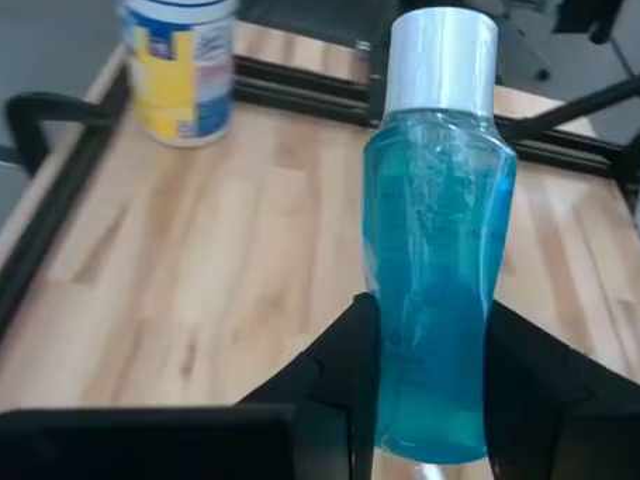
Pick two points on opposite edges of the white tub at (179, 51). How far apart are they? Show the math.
Actual span ≈ 9.6 cm
Edges: (131, 59), (232, 59)
Span in the image = 232 - 131 = 101 px
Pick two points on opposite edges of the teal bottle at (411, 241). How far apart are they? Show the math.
Actual span ≈ 3.1 cm
Edges: (361, 240), (503, 245)
Span in the image = sqrt((503 - 361)^2 + (245 - 240)^2) = 142 px
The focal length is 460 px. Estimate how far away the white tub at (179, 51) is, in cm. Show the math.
Distance from the camera = focal length * actual span / span in the image = 460 * 9.6 / 101 = 43.7 cm
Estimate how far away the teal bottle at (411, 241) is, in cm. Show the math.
Distance from the camera = focal length * actual span / span in the image = 460 * 3.1 / 142 = 10.0 cm
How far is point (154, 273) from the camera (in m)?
0.436
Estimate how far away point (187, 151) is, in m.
0.534
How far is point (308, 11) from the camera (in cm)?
212.8
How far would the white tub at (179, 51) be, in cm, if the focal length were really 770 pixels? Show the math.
Distance from the camera = focal length * actual span / span in the image = 770 * 9.6 / 101 = 73.2 cm
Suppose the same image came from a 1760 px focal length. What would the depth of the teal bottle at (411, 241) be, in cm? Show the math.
Distance from the camera = focal length * actual span / span in the image = 1760 * 3.1 / 142 = 38.4 cm
